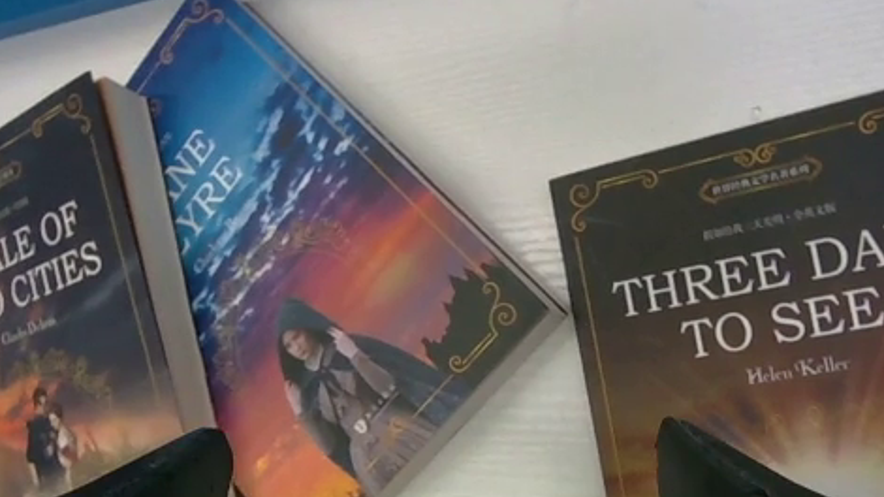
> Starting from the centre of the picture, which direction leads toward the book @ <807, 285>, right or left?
Right.
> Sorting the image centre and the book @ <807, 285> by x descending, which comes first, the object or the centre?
The object.
